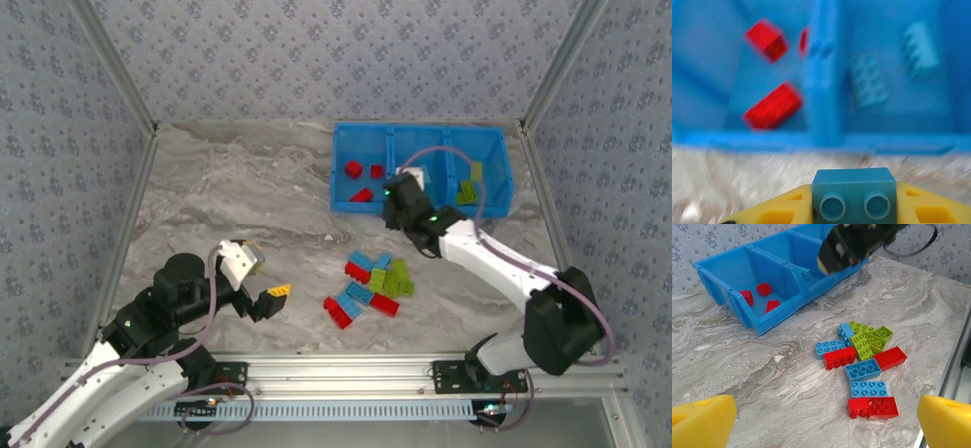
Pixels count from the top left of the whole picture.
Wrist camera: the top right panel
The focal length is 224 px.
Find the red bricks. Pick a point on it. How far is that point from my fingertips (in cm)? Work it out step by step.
Where the fingertips would meet: at (853, 195), depth ~ 9.3 cm
Red bricks: at (773, 106), depth ~ 25.5 cm
Forward = object depth - fingertip depth = 25.5 - 9.3 = 16.2 cm
Right of the fingertips ~ -9.0 cm
Down from the fingertips ~ -4.1 cm
Distance = sqrt(forward**2 + right**2 + down**2) = sqrt(16.2**2 + (-9.0)**2 + (-4.1)**2) = 19.0 cm
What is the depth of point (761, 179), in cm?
25.0
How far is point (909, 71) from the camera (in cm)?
28.5
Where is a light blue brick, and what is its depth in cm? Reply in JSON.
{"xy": [853, 194], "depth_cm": 7.9}
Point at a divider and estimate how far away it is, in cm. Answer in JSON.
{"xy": [818, 59], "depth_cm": 17.0}
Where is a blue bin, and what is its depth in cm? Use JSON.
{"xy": [896, 142], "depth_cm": 20.1}
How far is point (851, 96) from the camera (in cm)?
26.5
